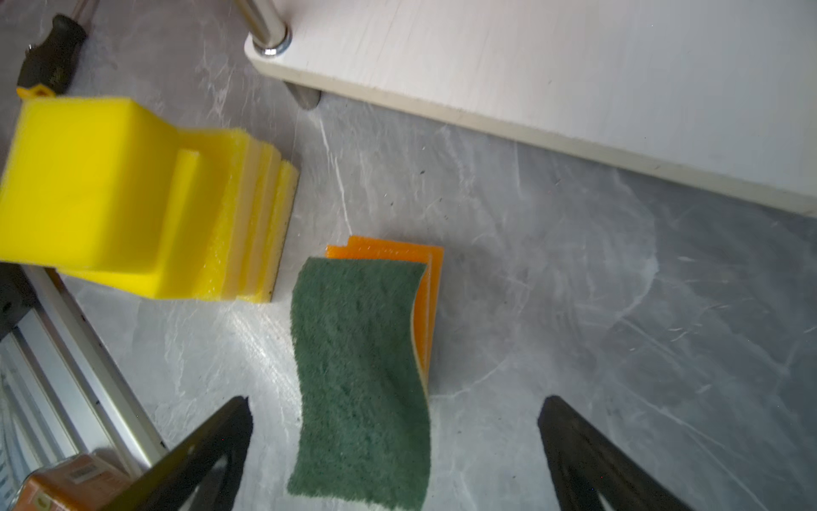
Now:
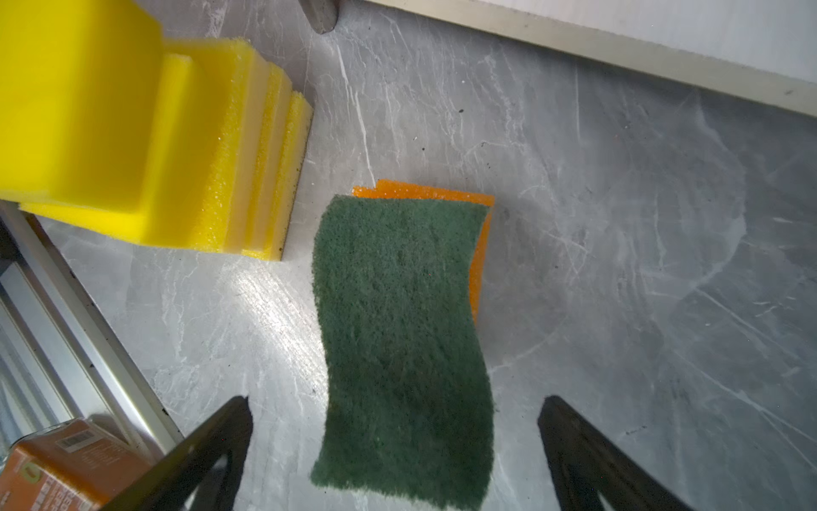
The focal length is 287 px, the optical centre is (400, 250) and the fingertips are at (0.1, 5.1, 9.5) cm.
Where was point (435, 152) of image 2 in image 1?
[401, 206]
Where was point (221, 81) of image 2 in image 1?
[222, 163]
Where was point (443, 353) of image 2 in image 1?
[391, 381]
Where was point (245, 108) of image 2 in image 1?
[241, 182]
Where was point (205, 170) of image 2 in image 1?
[207, 234]
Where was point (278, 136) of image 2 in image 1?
[268, 199]
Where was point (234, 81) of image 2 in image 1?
[232, 162]
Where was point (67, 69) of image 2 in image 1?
[108, 174]
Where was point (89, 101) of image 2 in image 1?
[123, 196]
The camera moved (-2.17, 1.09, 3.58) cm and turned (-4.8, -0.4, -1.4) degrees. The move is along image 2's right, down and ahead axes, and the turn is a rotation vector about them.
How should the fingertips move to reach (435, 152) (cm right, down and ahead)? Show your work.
Same point in image 1: (401, 206)
Lens distortion: small
Corrected for the turn = (401, 206) rotated by (4.8, 0.4, 1.4) degrees = (404, 181)
Shift in x = 404 - 435 = -31 px
Pixels from centre = 404 - 400 = 4 px
Depth = (focal length · move right - pixels from centre · move ahead) / shift = (287 · (-2.17) - 4 · 3.58) / (-31) = (-622.79 - 14.32) / (-31) = -637.11 / (-31) = 20.6 cm
Right of the camera ≈ 2.5 cm
Down from the camera ≈ -6.6 cm
Offset = (right, down, depth) - fingertips = (2.5, -6.6, 20.6) - (0.1, 5.1, 9.5) = (2.4, -11.7, 11.1) cm
Is that point where the fingertips would close? no
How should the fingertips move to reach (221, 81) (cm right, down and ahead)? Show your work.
Same point in image 1: (222, 163)
Lens distortion: small, but non-square pixels can throw off triangulation
Estimated depth ≈ 16.0 cm
Right of the camera ≈ -10.0 cm
Down from the camera ≈ -8.8 cm
Offset = (right, down, depth) - fingertips = (-10.0, -8.8, 16.0) - (0.1, 5.1, 9.5) = (-10.1, -13.9, 6.5) cm
Is that point where the fingertips would close? no
